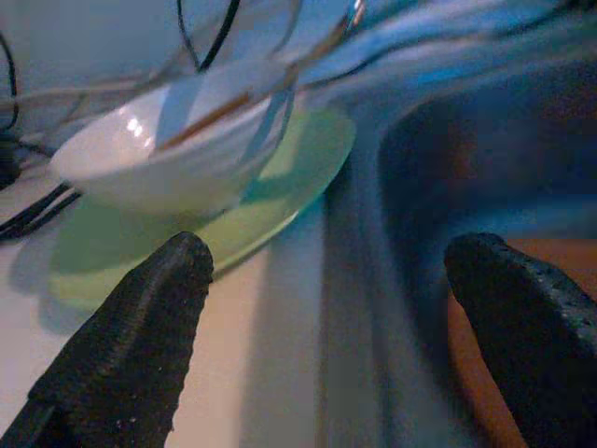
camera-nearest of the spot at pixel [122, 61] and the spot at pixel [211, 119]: The spot at pixel [211, 119].
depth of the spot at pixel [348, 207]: 217 millimeters.
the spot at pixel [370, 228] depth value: 200 millimeters.
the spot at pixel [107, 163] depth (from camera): 253 millimeters.
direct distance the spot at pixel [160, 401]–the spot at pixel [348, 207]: 161 millimeters.
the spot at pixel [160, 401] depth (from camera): 71 millimeters.
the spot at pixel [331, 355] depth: 143 millimeters.
